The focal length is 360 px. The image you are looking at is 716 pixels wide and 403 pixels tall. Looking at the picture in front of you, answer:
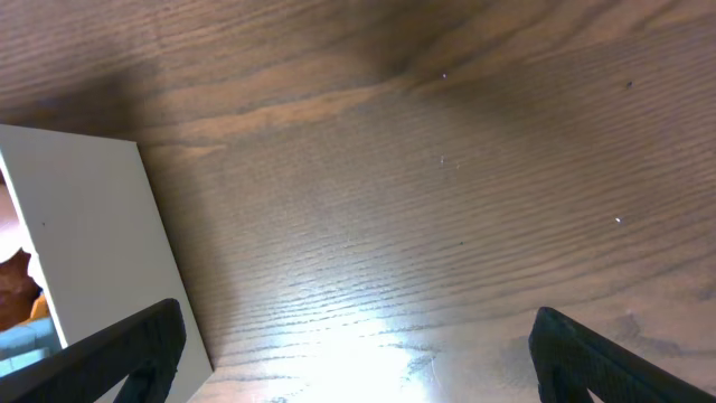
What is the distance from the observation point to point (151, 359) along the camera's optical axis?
8.2 centimetres

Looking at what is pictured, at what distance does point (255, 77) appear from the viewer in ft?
0.85

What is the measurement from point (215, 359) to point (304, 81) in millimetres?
218

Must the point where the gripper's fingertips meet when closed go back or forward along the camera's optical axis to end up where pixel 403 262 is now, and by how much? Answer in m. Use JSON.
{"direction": "forward", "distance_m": 0.161}

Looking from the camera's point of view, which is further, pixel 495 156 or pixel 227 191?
pixel 227 191

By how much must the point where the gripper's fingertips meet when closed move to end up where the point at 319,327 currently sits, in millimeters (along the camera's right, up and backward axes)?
(-26, -58, -170)

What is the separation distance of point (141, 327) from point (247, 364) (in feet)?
0.72

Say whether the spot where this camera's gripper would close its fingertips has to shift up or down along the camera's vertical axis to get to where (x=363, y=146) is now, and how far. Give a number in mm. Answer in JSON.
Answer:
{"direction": "up", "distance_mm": 72}

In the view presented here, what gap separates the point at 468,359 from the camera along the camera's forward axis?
0.26 metres

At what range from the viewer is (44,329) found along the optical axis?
0.21m

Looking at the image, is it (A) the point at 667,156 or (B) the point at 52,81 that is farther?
(B) the point at 52,81

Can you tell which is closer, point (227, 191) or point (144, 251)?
point (144, 251)

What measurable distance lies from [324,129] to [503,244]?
0.483 ft

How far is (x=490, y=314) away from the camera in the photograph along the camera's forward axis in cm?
25.1

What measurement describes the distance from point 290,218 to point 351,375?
0.12m

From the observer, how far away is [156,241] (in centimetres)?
25.8

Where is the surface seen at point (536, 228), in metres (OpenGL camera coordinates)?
(0.123, -0.020, -0.245)

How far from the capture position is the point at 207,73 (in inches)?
10.37

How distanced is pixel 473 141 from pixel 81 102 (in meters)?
0.29

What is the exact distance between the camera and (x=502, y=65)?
24.1cm

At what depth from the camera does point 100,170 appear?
0.745 feet

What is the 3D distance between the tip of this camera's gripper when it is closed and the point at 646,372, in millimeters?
60

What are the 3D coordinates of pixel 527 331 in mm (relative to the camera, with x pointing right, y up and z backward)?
(119, -91, -249)

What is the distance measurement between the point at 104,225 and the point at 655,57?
35.9cm

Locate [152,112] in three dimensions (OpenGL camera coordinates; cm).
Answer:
(-15.1, 6.5, -27.0)
